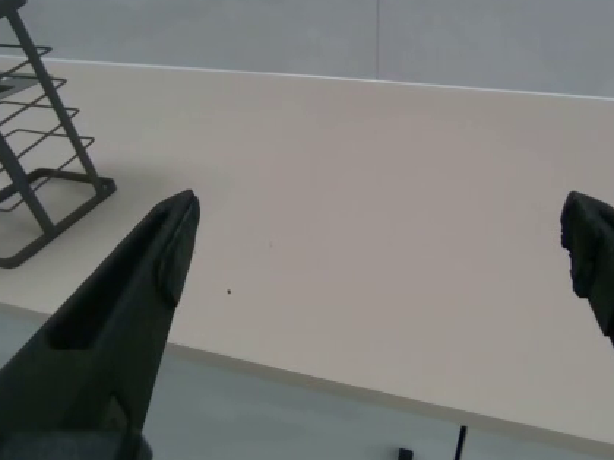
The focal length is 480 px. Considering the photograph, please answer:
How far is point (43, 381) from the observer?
7.0cm

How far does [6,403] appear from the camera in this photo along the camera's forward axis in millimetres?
67

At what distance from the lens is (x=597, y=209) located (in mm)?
106

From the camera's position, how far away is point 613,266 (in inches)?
3.68

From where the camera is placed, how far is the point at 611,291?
0.094 m

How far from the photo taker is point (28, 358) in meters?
0.074

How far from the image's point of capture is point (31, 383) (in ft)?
0.231

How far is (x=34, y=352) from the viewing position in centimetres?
7.5
